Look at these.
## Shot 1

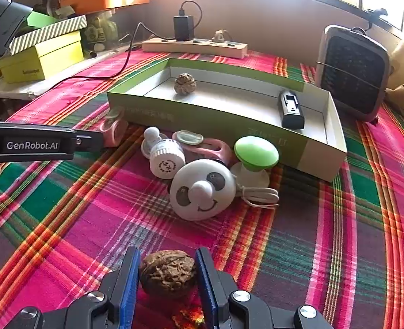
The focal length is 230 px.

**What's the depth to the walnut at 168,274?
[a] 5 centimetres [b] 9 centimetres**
b

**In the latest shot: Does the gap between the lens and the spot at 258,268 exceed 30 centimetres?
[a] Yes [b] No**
b

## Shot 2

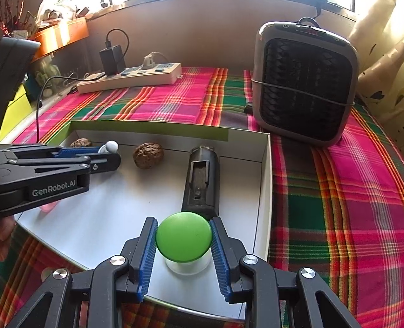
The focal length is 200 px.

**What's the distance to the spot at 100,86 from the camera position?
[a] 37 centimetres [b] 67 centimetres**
a

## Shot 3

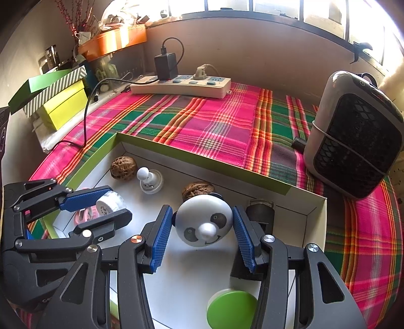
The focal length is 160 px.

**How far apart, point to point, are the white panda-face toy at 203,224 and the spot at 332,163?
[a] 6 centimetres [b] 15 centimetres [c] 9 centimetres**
b

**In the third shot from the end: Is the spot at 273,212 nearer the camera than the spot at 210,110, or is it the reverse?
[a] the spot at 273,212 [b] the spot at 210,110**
a

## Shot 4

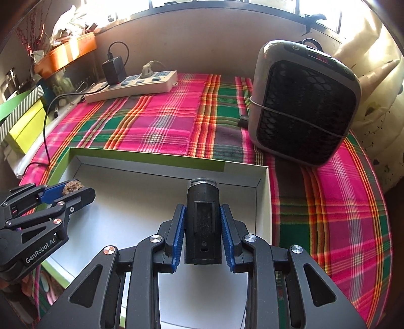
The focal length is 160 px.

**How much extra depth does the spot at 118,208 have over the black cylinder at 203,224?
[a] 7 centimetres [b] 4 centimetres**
b

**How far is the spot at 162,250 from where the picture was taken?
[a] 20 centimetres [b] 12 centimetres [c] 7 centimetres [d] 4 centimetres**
c

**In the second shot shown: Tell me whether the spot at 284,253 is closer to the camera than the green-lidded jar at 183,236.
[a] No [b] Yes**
a

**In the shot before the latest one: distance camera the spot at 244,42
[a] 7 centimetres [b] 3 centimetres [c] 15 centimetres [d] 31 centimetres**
d

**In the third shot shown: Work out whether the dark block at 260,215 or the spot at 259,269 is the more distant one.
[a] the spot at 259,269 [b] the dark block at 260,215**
b

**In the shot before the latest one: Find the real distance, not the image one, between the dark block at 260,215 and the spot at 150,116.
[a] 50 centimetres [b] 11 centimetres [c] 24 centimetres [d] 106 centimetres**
c

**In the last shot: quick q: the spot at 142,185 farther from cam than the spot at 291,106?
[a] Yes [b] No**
a

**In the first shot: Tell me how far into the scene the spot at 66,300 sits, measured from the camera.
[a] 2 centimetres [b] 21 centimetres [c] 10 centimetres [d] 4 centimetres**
c

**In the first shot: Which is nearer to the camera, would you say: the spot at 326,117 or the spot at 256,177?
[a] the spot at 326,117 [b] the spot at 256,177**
b

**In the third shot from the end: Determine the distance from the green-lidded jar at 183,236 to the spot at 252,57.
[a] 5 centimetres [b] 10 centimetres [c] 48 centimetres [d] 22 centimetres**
c

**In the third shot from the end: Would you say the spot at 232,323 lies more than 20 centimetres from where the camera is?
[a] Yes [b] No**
b

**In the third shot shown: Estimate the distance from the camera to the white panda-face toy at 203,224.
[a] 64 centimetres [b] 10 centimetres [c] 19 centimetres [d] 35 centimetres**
b

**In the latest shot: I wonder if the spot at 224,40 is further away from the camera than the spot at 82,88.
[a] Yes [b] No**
b

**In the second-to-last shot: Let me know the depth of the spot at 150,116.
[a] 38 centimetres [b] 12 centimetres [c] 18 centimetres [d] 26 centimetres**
d

